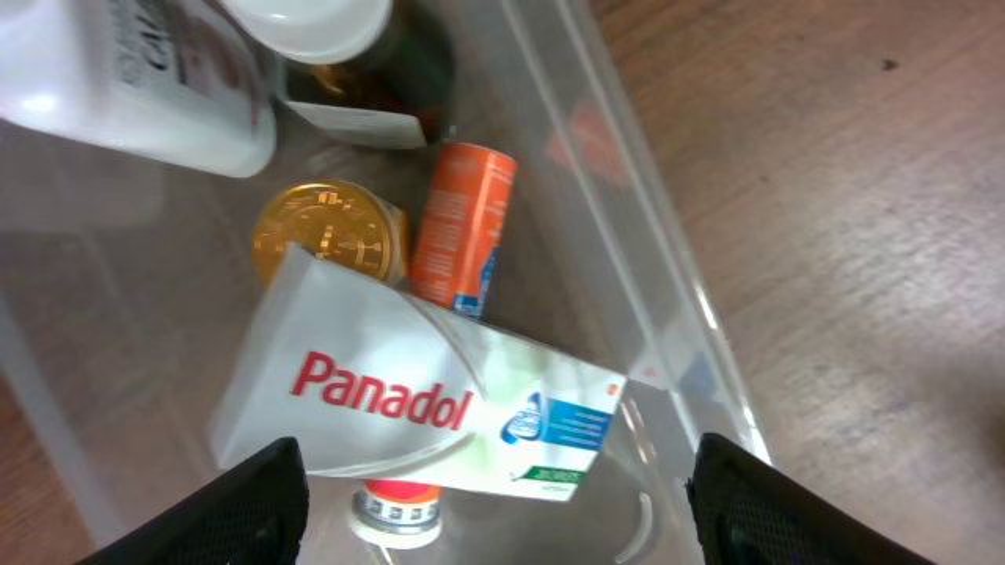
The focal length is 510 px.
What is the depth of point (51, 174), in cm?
19.3
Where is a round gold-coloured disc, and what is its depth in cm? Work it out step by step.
Location: (325, 217)
Edge pixels: (255, 230), (390, 230)
Size in pixels = 390 - 255 = 135 px
Physical size ~ 3.7 cm
Depth = focal length * physical size / size in pixels = 510 * 3.7 / 135 = 14.0 cm
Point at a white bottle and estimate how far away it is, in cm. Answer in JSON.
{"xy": [131, 76], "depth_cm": 11.4}
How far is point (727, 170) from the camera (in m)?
0.205
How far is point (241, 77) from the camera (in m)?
0.163
